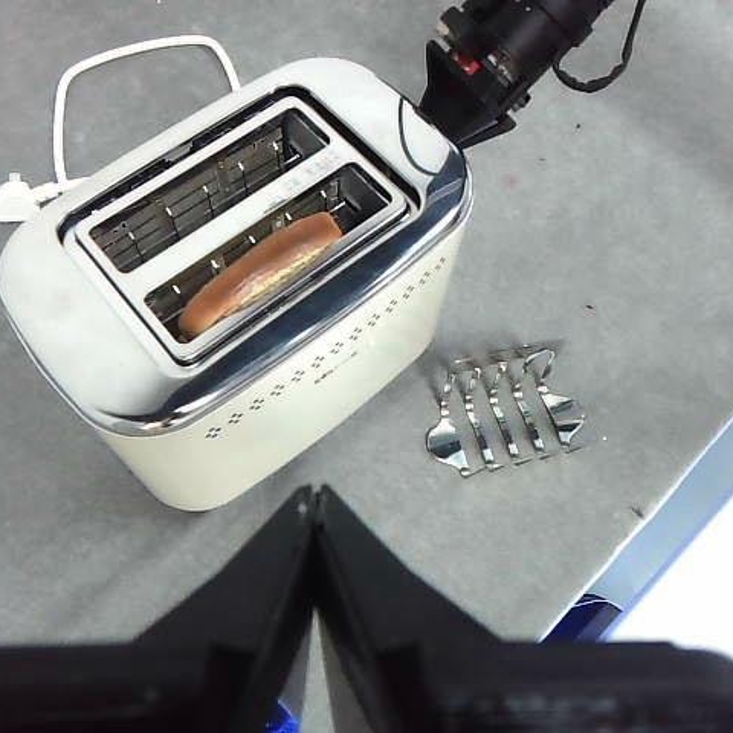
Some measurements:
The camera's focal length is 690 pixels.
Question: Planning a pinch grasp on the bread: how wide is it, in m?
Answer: 0.023 m

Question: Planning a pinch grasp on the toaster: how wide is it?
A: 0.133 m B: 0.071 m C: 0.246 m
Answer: C: 0.246 m

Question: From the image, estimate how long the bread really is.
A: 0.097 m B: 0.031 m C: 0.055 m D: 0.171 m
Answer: A: 0.097 m

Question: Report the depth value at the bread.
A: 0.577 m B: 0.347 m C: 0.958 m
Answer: B: 0.347 m

